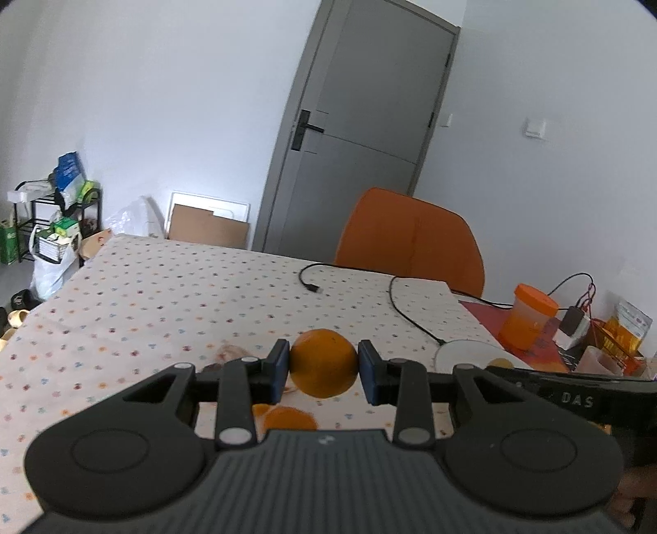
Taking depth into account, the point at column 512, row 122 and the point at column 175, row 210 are 176.1 cm apart.
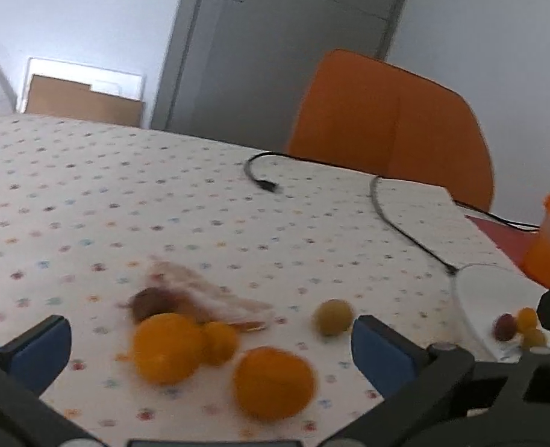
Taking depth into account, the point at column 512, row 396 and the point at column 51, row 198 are 35.3 cm apart.
